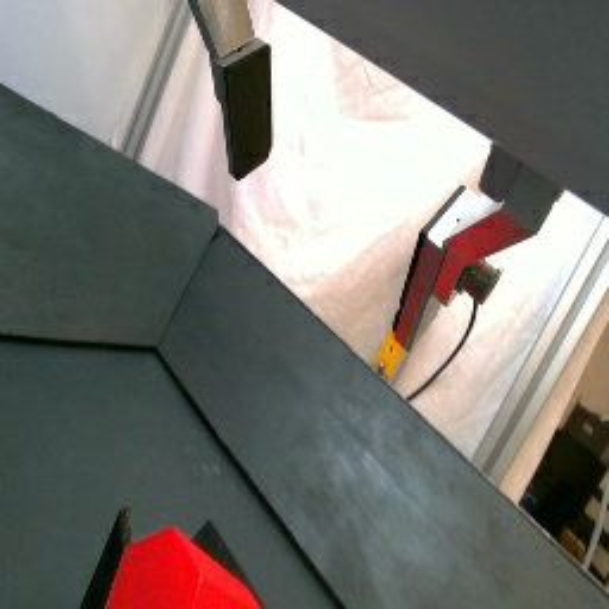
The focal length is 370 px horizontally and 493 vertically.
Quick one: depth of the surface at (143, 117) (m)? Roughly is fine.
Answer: 0.91 metres
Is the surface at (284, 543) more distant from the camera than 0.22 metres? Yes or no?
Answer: yes
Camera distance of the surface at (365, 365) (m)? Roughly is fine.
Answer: 0.53 metres
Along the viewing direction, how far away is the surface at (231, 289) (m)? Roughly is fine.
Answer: 0.60 metres
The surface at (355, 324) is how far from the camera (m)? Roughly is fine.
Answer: 0.65 metres
